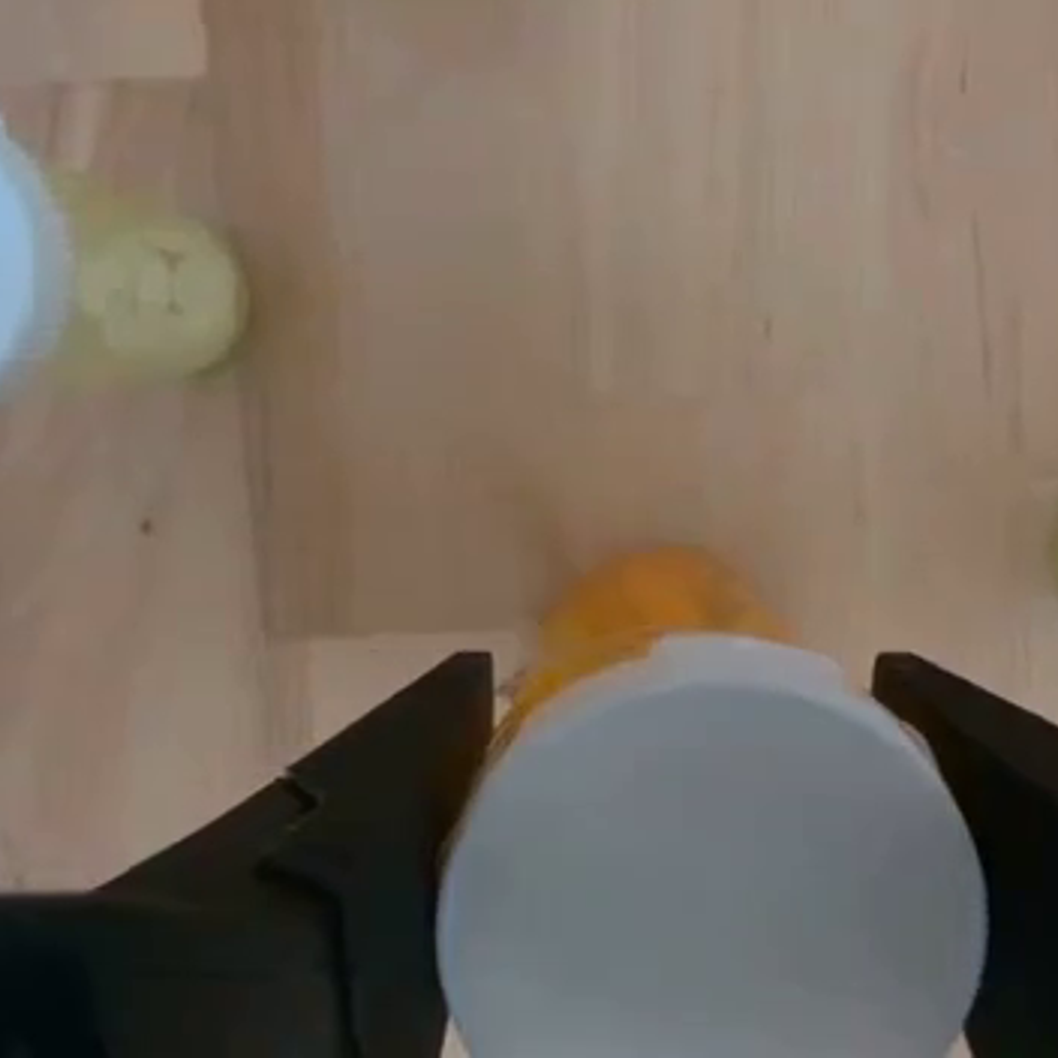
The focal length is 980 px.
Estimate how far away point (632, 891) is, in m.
0.072
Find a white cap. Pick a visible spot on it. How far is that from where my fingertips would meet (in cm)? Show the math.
Where the fingertips would meet: at (704, 687), depth ≈ 10.9 cm
White cap: at (698, 834), depth ≈ 7.2 cm
Ahead = object depth - fingertip depth = 7.2 - 10.9 = -3.7 cm
Right of the fingertips ≈ -0.4 cm
Down from the fingertips ≈ 0.4 cm
Total distance = sqrt(ahead^2 + right^2 + down^2) = sqrt((-3.7)^2 + (-0.4)^2 + 0.4^2) = 3.7 cm
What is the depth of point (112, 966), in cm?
3.7
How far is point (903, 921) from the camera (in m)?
0.073
